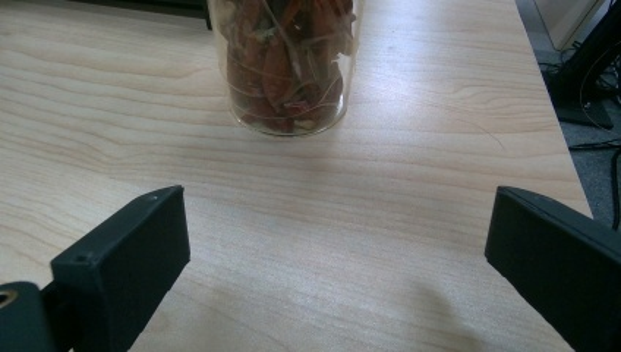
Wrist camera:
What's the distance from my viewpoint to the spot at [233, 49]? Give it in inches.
5.1 in
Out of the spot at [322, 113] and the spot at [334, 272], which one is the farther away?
the spot at [322, 113]
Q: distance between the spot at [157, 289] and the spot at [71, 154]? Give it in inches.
4.3 in
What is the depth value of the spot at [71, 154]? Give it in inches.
5.7 in
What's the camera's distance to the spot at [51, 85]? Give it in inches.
6.9 in
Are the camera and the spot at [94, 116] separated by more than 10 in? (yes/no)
no
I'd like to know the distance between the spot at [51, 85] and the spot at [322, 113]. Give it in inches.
6.0 in
